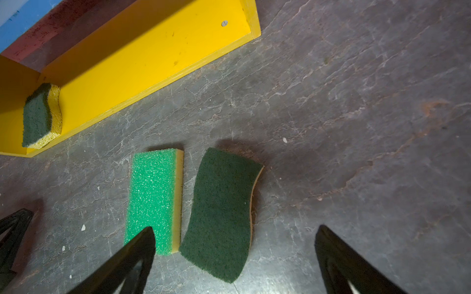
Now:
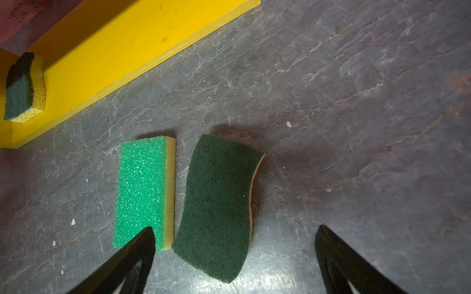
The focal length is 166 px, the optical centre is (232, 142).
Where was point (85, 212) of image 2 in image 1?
[96, 218]
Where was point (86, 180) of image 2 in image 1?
[98, 188]
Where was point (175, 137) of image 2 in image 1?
[183, 149]
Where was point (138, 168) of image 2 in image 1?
[149, 177]
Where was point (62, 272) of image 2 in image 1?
[71, 276]
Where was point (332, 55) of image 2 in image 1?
[321, 82]
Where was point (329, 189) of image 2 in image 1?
[320, 198]
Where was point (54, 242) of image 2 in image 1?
[63, 247]
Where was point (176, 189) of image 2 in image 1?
[183, 197]
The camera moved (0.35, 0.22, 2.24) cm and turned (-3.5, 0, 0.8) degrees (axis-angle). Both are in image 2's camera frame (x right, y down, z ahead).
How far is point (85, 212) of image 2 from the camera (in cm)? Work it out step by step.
Match in image 1: (96, 218)
Lens distortion: small, but non-square pixels can throw off triangulation
Depth ≈ 23.7 cm
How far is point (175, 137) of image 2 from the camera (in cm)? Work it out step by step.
Match in image 1: (183, 149)
Lens distortion: small
Without the rotation = (183, 149) rotated by (3.5, 0, -0.8) degrees = (183, 140)
Parallax in x = 183 - 175 = 8 px, too small to triangulate
Depth ≈ 20.6 cm
